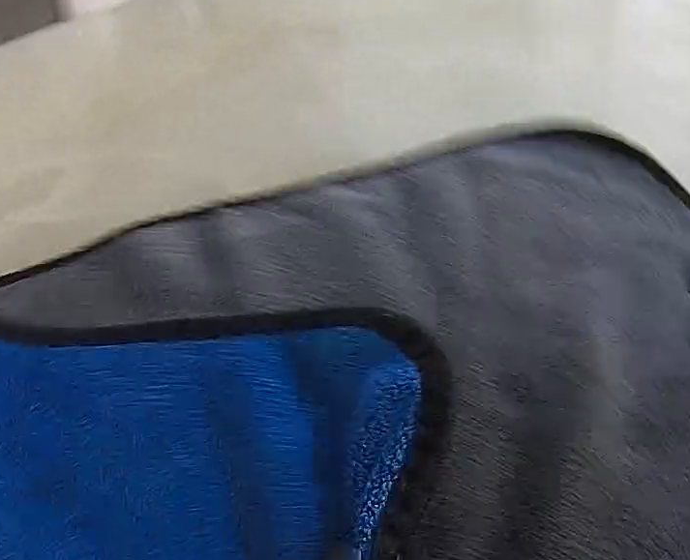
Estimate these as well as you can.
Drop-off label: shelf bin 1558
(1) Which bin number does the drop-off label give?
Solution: The label gives bin 1558.
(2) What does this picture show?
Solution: It shows a close-up of a folded grey and blue fabric with dark edging, lying on a pale surface.
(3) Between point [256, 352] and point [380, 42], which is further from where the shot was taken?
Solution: point [380, 42]
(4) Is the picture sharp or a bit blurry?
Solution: It is a bit blurry, with soft, smeared detail in places.
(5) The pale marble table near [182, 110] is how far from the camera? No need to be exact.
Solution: 405 millimetres
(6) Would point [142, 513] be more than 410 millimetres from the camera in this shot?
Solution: no
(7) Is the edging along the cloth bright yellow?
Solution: No, the edging along the cloth is black.
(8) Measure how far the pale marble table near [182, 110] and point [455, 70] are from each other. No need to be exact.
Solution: 156 millimetres
